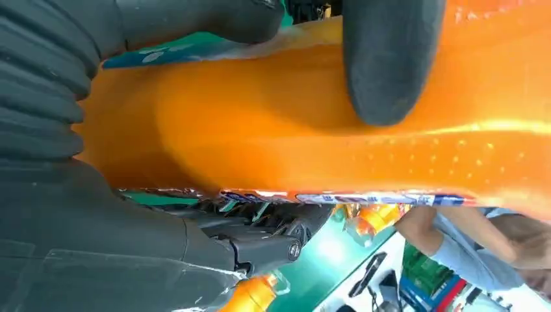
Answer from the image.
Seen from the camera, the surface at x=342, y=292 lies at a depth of 30 inches.
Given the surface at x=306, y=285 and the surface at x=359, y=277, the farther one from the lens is the surface at x=359, y=277.
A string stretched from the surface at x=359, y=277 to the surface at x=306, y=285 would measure 10 inches.
